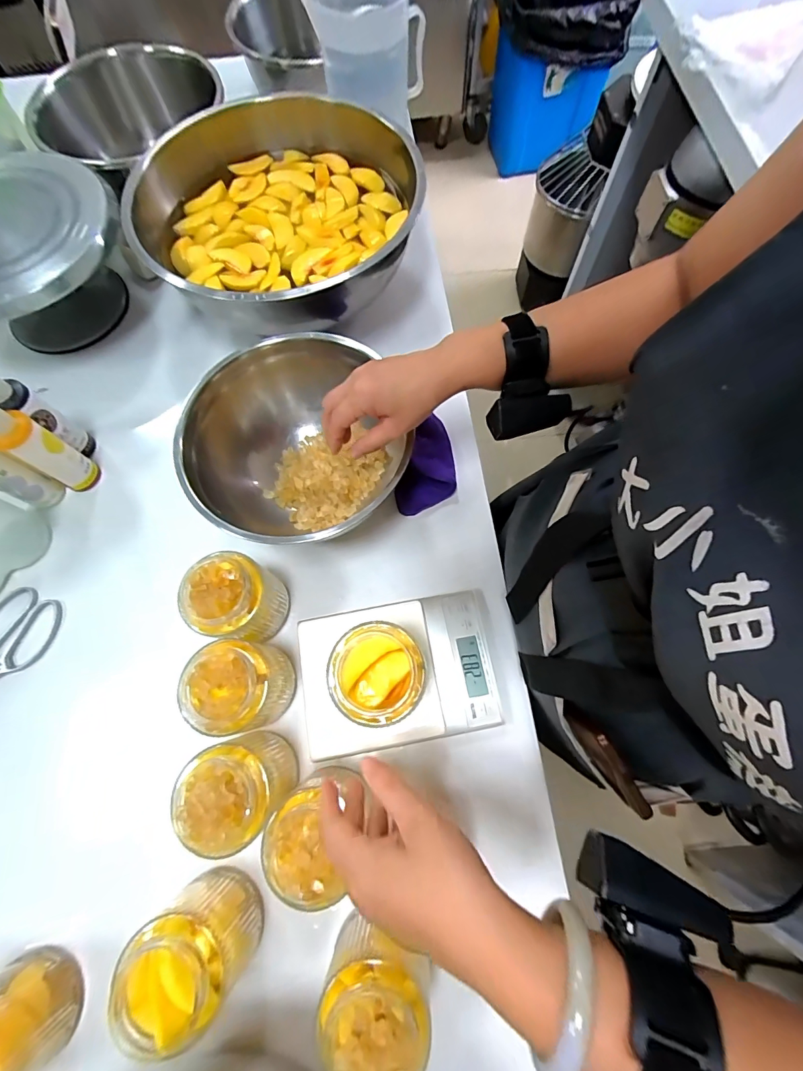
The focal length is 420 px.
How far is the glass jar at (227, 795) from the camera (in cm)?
38.8
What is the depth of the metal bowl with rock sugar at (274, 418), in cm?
50.2
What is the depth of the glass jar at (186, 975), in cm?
35.2
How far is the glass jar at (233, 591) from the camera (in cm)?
45.3
